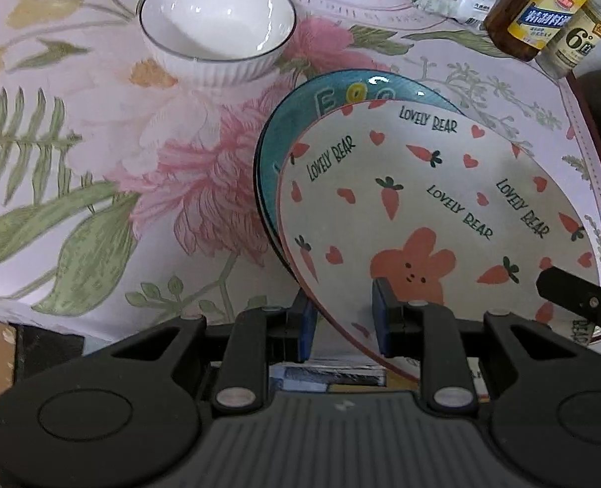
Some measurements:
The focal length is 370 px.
Q1. Distance of the table @ (65, 135) from the lens? [cm] No need to be exact. Don't use digits.
A1. twenty-three centimetres

Q2. Nearer to camera: the spot at (264, 46), or the bear plate @ (438, 215)?
A2. the bear plate @ (438, 215)

Q3. Assess if the spot at (435, 71) is at a larger distance from the camera than the spot at (57, 270). Yes or no?
A3. yes

Q4. how far away is the spot at (387, 58) from the camera in this shot
[cm] No need to be exact. Don't use digits.
A4. thirty-four centimetres

Q5. camera distance: the spot at (563, 134) less than the spot at (518, 187)? Yes or no?
A5. no

Q6. What's the distance to the spot at (555, 128) from the camera position? [cm] No need to be exact. Don't use digits.
A6. thirty-nine centimetres

Q7. The bear plate @ (438, 215) and the table @ (65, 135): distance? [cm] No need to be exact. Don't use digits.
A7. twenty-seven centimetres

